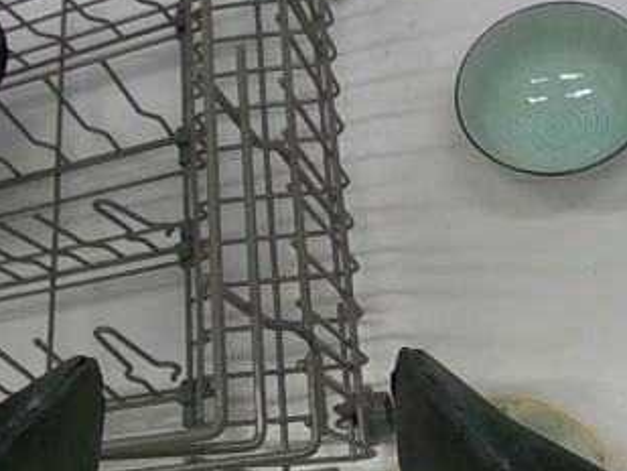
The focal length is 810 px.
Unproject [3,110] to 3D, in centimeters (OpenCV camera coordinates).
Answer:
(-24.1, -9.7, 61.4)

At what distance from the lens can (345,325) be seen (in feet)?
1.643

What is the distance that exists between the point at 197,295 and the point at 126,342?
0.057 meters

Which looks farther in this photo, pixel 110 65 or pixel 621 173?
pixel 110 65

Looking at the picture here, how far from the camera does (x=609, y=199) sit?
19.37 inches

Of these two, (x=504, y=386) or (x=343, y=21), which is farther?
(x=343, y=21)

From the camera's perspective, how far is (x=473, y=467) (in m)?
0.090

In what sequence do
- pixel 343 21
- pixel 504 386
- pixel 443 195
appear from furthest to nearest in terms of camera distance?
pixel 343 21 > pixel 443 195 > pixel 504 386

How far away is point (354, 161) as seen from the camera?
54.6cm

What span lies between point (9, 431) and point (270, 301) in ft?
1.365

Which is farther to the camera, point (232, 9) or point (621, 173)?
point (232, 9)

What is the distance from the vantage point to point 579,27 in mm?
485

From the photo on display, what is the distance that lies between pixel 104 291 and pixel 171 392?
9.5cm

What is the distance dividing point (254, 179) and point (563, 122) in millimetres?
200

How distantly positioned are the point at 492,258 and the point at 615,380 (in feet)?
0.330

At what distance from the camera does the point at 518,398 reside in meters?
0.440

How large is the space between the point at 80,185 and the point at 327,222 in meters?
0.195

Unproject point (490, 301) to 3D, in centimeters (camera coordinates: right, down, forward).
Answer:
(10.7, 4.0, 49.1)

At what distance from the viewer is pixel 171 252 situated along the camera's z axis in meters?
0.539

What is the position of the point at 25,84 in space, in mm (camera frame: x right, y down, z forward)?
(-235, -123, 647)

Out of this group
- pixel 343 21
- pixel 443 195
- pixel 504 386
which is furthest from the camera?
pixel 343 21

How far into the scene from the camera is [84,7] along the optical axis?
2.148ft

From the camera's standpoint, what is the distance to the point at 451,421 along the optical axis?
0.105 meters
